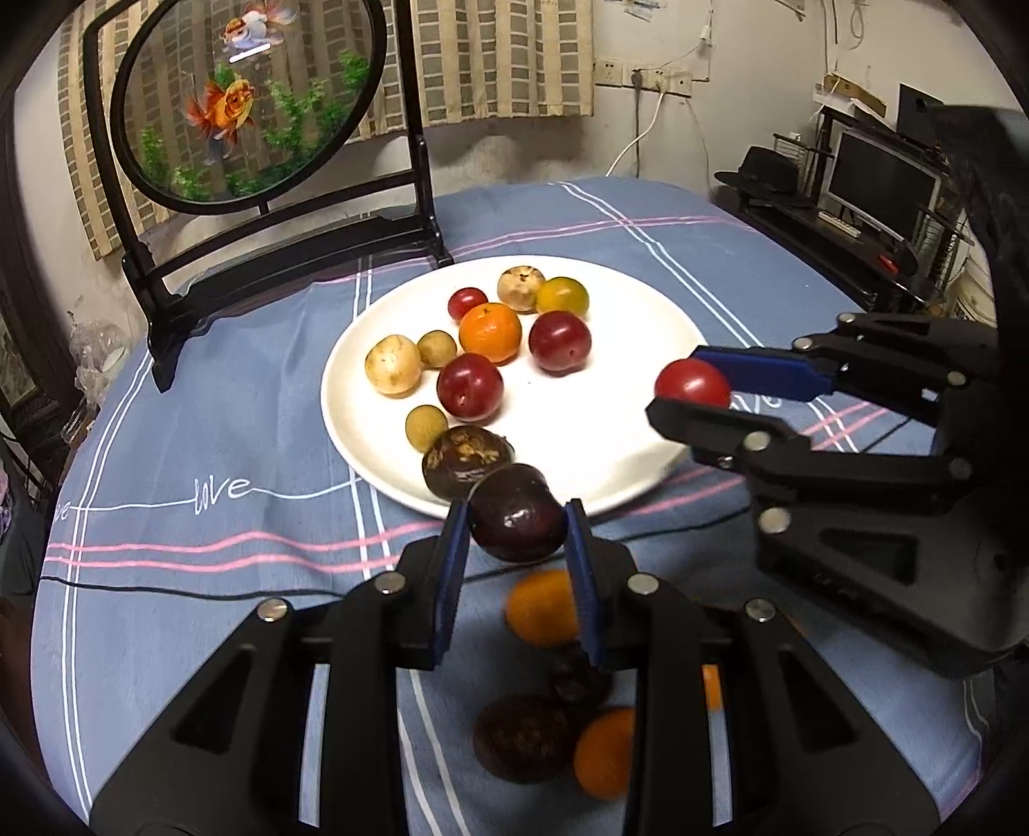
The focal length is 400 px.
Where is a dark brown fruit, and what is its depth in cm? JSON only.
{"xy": [523, 738], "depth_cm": 11.2}
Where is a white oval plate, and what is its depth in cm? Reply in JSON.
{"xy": [580, 427], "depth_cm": 23.6}
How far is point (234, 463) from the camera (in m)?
0.217
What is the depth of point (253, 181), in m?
0.281
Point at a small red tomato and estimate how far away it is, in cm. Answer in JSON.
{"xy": [694, 381], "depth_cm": 13.1}
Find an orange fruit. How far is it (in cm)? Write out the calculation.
Location: (491, 329)
Edges: (462, 318), (520, 342)
Size in the image = √((520 − 462)² + (342 − 318)²) = 63 px
Real size ≈ 4.4 cm
Depth = focal length × real size / size in the image = 400 × 4.4 / 63 = 27.9 cm
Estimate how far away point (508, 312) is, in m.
0.266
